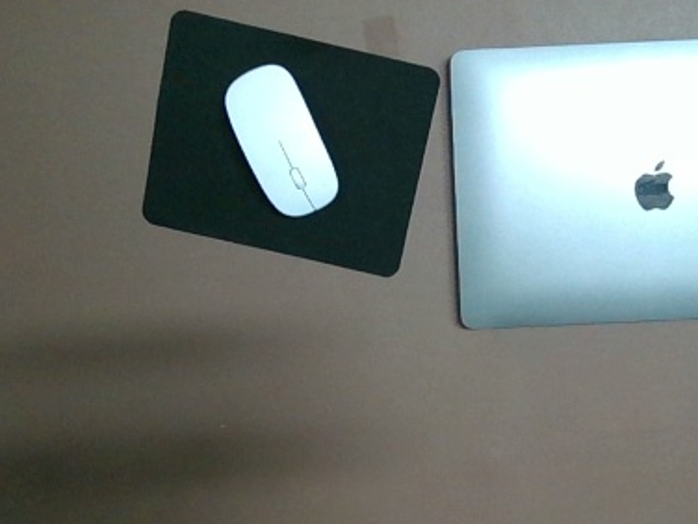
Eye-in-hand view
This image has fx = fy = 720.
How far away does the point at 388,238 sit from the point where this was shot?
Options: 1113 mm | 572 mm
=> 572 mm
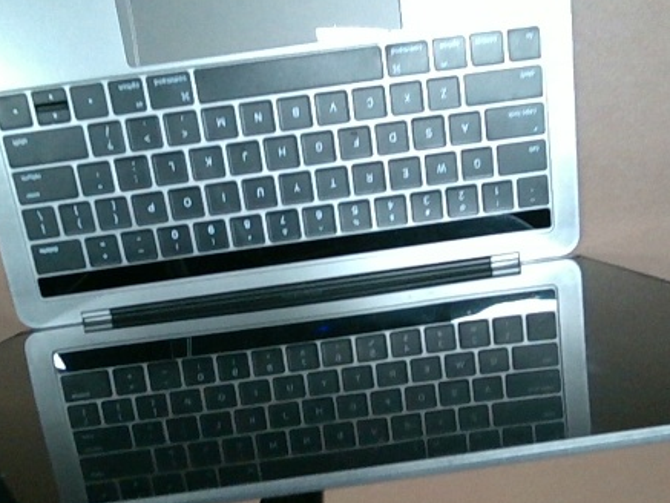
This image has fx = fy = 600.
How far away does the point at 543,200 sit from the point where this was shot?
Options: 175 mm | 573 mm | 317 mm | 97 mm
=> 317 mm
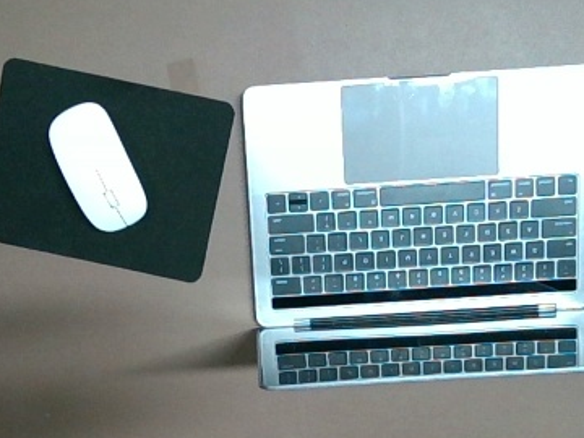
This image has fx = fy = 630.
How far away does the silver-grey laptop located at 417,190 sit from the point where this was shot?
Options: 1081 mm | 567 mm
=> 567 mm
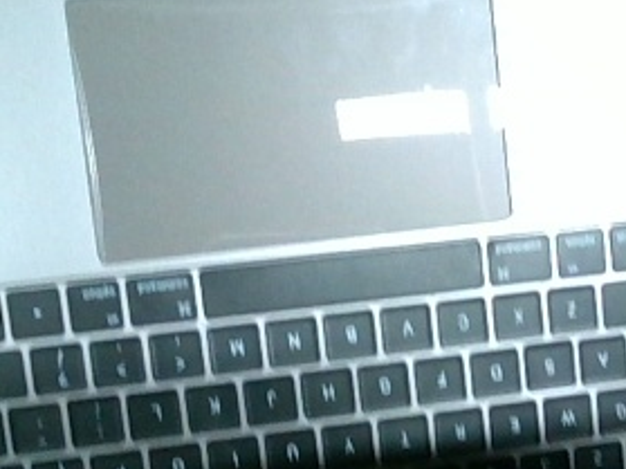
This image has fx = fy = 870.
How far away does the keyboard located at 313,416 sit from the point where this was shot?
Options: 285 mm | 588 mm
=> 285 mm
